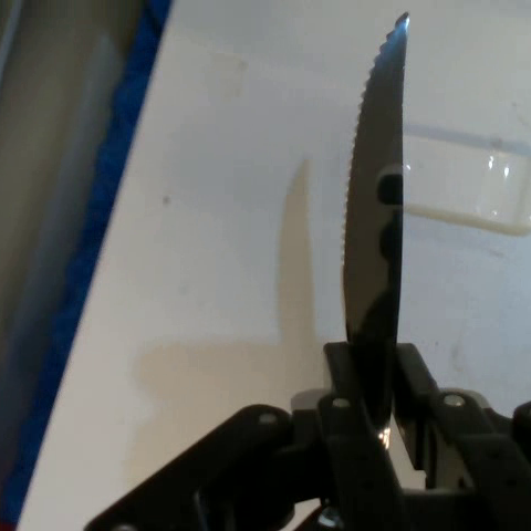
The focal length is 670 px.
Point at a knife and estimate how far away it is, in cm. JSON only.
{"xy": [375, 190], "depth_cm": 15.5}
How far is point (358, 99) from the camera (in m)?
0.323
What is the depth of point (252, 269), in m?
0.330
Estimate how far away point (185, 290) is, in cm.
33.7
